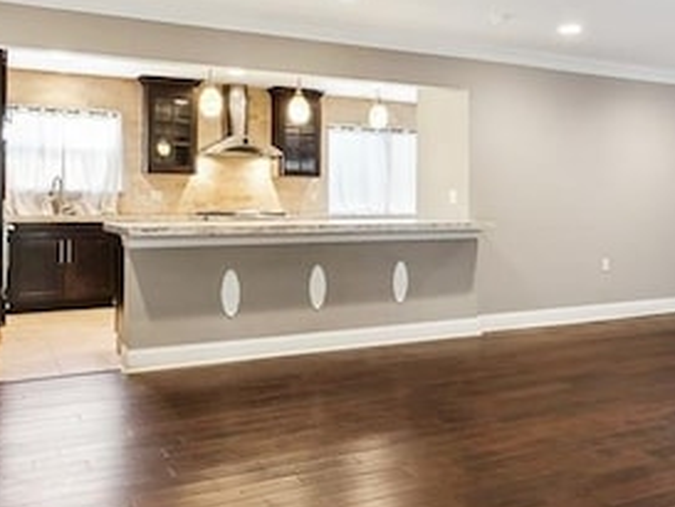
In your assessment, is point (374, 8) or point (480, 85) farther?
point (480, 85)

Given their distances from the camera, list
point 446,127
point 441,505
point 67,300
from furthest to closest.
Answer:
point 67,300
point 446,127
point 441,505

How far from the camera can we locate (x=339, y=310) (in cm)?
605

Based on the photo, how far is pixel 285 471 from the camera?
3386mm

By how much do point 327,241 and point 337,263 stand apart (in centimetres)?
21

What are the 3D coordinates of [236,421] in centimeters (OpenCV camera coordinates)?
(-51, 88, 414)

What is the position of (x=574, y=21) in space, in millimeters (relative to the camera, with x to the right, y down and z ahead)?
(1862, -1820, 5459)

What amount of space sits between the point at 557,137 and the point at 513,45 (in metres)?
1.04

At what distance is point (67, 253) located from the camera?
836cm

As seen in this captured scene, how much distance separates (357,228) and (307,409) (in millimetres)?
1898

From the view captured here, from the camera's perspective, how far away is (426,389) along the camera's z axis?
15.4 ft

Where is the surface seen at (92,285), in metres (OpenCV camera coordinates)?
(-2.58, 0.31, 8.50)

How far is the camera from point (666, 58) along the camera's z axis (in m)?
6.70

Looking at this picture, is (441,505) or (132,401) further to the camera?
(132,401)

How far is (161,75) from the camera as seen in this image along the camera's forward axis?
874 cm

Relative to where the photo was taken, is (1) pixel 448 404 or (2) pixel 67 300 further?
(2) pixel 67 300

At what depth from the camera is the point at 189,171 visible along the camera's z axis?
913 cm

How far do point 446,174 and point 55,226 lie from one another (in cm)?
425

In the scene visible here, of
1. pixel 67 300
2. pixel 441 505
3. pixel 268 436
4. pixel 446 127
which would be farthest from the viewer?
pixel 67 300

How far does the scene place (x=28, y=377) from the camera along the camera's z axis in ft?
17.5

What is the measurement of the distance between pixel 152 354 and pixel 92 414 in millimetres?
1051

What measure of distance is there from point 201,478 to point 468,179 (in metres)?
3.91

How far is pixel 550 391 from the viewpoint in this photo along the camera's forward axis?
14.9 feet
